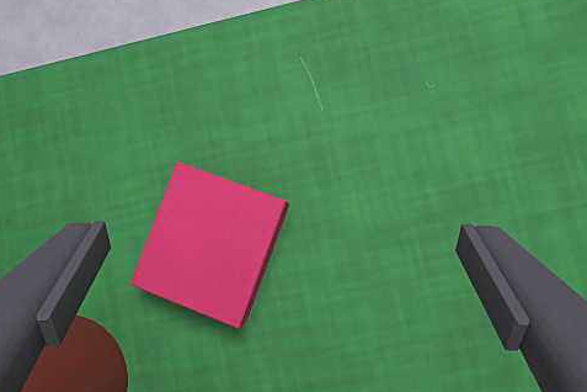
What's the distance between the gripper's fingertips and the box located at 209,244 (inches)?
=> 6.7 inches
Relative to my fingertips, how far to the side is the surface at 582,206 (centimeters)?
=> Right 16.7 centimeters
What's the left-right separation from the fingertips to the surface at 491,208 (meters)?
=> Right 0.118 meters
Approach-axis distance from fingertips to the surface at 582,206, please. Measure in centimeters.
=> 14.8 centimeters
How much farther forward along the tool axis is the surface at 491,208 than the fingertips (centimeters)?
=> 15.1 centimeters
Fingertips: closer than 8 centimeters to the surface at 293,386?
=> No
